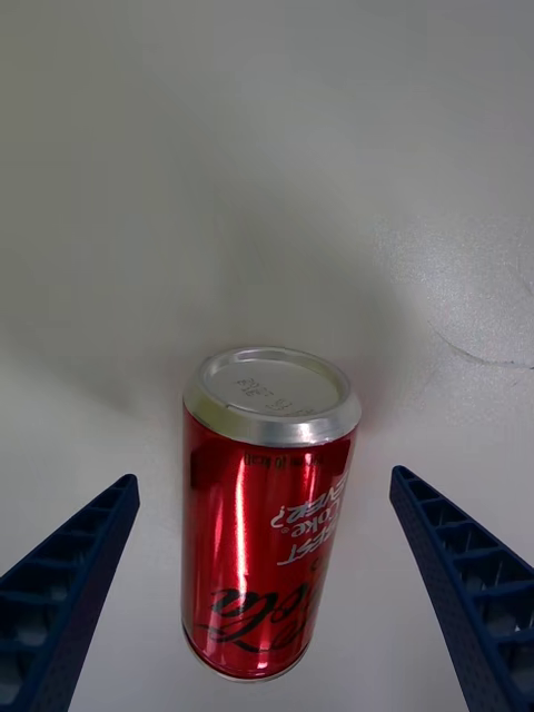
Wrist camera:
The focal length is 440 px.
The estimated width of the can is 5 cm.
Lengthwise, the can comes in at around 11 cm.
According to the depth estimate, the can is 11 cm from the camera.
